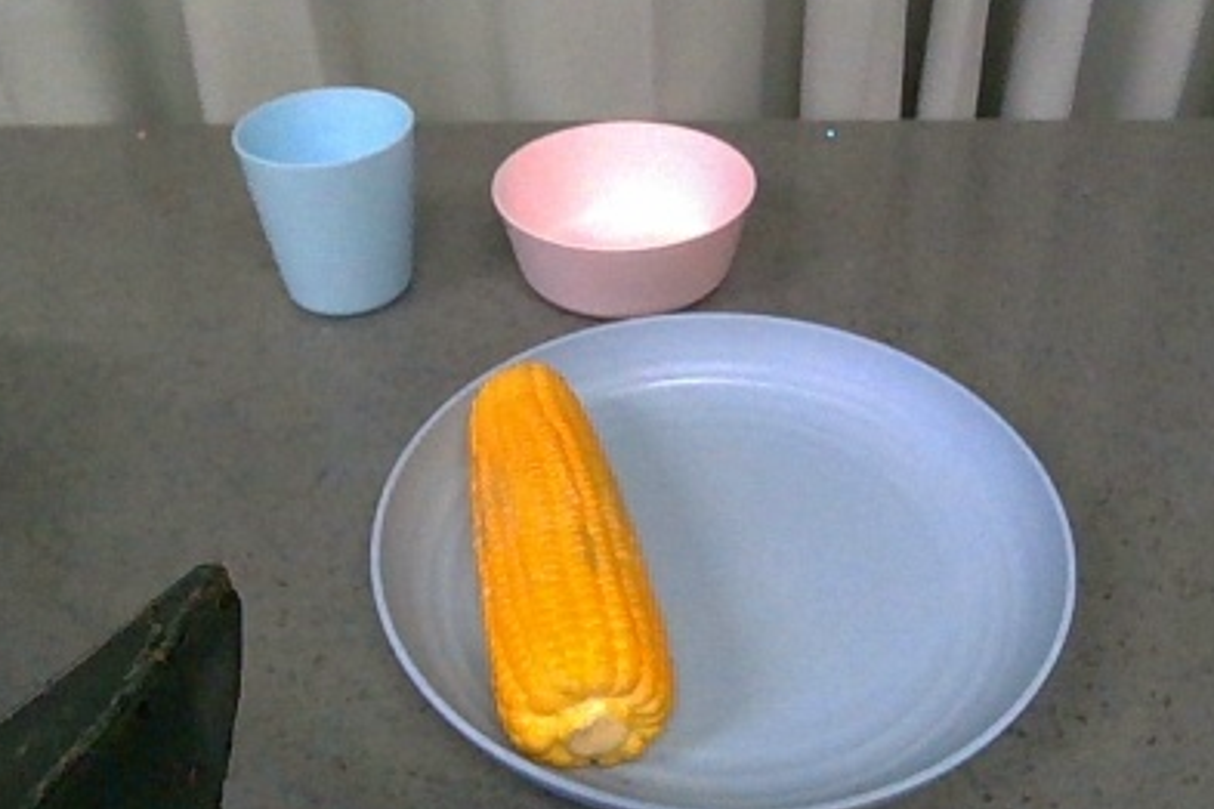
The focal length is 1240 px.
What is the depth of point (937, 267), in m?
0.58
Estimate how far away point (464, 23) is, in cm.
71.4
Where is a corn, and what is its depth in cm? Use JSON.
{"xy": [585, 680], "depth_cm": 32.9}
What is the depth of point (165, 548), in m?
0.43
